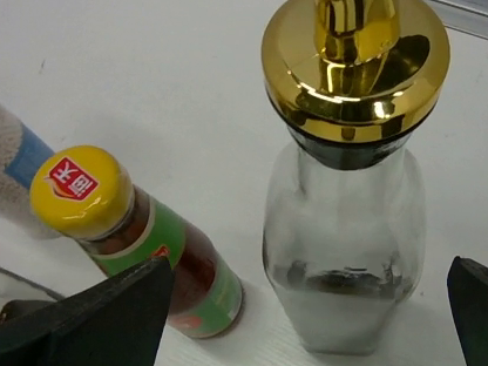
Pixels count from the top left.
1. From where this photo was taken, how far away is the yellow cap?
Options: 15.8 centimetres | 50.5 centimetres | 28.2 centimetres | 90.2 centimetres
15.8 centimetres
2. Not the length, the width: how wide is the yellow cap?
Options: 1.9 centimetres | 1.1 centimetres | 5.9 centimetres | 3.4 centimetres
3.4 centimetres
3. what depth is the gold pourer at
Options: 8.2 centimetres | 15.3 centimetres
8.2 centimetres
